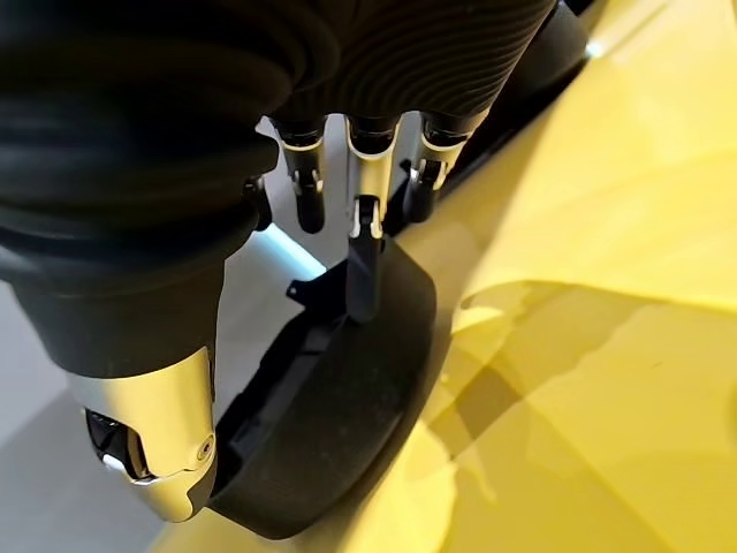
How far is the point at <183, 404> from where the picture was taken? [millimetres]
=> 80 millimetres.
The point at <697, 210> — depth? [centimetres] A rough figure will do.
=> 13 centimetres.
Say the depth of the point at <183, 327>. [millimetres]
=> 69 millimetres.
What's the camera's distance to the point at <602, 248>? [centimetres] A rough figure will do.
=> 15 centimetres.
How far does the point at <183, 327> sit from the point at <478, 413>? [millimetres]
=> 108 millimetres.
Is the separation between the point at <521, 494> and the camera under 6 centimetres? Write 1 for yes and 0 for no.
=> 0
